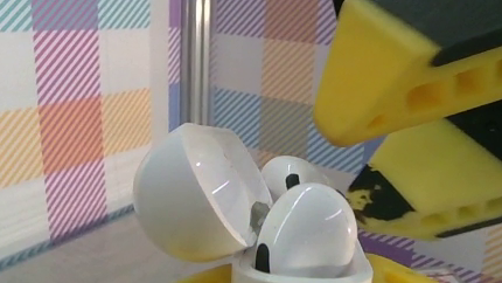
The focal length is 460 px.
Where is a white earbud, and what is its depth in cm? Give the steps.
Location: (307, 232)
Opposite edges: (262, 226), (356, 233)
Span in pixels = sqrt((356 - 262)^2 + (233 - 226)^2) = 94 px
True span: about 1.4 cm
Distance from the camera = focal length * true span / span in pixels = 460 * 1.4 / 94 = 6.9 cm
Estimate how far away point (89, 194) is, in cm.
62.7
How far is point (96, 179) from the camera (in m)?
0.63
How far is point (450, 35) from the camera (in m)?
0.11
